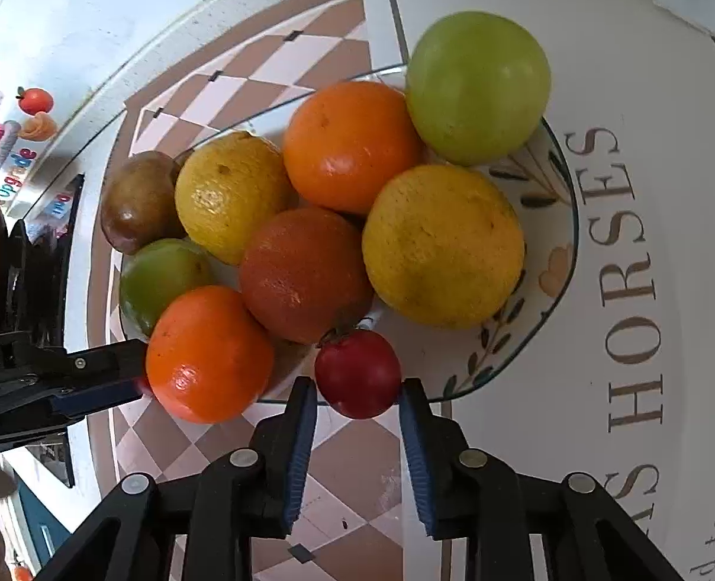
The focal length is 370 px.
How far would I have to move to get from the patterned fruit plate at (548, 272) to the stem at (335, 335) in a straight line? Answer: 81mm
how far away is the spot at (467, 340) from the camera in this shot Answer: 137mm
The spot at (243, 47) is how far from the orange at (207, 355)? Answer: 275mm
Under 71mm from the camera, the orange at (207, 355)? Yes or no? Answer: No
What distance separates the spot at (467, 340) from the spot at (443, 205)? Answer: 57mm
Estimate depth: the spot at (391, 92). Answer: 133mm
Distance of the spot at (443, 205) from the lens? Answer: 107mm
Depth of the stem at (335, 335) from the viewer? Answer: 126mm
